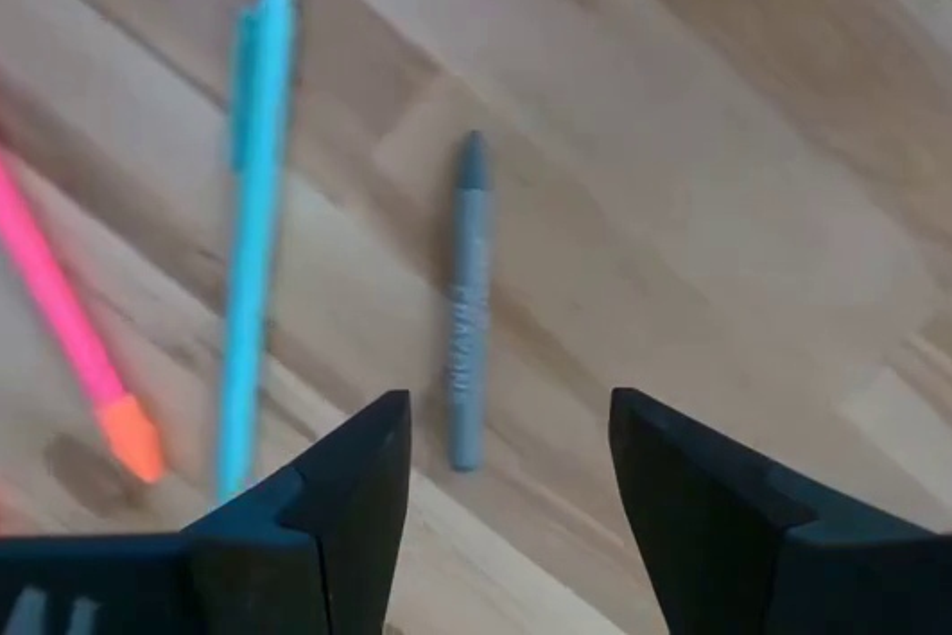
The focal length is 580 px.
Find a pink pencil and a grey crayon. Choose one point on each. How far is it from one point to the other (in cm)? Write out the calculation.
Pink pencil: pixel (22, 241), depth ≈ 15.3 cm
Grey crayon: pixel (465, 296), depth ≈ 15.4 cm
Offset in the image plane ≈ 11.9 cm
Depth offset = 15.4 - 15.3 = 0.1 cm
Total distance = sqrt(offset in the image plane^2 + depth offset^2) = sqrt(11.9^2 + 0.1^2) = 11.9 cm
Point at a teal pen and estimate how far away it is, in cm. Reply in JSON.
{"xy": [251, 241], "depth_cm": 14.9}
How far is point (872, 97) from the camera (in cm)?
14.1
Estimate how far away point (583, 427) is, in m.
0.161
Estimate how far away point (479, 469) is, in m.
0.165
